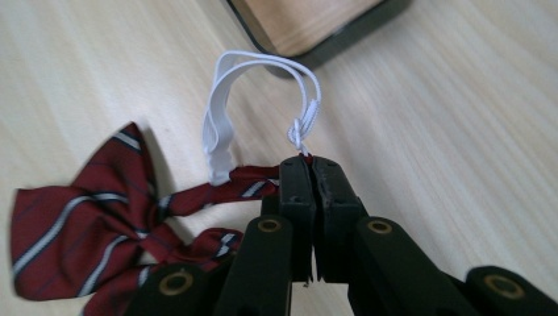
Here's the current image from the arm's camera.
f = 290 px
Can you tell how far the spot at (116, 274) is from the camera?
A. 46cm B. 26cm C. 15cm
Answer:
C. 15cm
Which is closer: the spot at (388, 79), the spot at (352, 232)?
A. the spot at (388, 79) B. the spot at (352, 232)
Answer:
B. the spot at (352, 232)
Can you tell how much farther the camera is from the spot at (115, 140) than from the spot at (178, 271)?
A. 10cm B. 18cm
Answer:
A. 10cm
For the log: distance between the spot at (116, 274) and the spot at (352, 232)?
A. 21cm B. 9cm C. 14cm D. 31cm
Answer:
C. 14cm
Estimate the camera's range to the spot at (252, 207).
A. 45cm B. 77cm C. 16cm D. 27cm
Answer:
C. 16cm
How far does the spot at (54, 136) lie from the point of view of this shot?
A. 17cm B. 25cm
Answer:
A. 17cm
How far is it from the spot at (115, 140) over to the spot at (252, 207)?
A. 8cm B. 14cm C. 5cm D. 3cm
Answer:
A. 8cm
